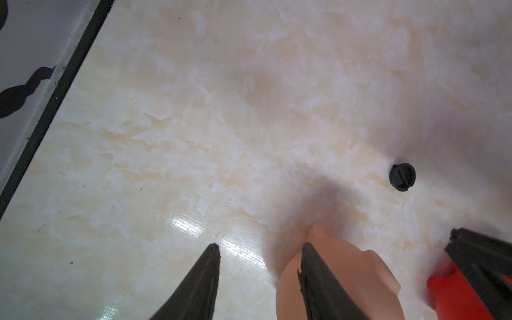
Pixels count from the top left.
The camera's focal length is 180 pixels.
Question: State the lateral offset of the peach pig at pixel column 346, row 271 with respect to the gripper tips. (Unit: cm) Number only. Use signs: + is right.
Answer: +7.6

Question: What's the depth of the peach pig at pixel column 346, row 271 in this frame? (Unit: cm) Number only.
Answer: 15.3

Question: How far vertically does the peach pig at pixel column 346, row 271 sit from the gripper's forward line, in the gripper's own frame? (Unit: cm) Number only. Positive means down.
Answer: +6.5

